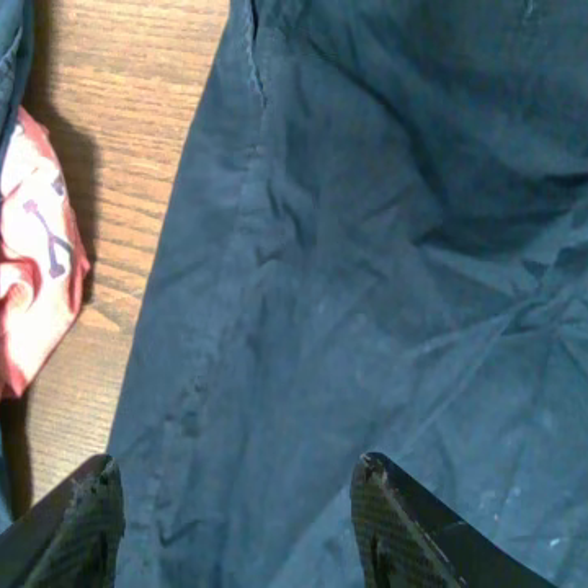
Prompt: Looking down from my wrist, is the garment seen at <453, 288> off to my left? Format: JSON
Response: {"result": false}

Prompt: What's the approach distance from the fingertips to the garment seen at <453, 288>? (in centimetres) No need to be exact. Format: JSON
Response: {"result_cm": 17}

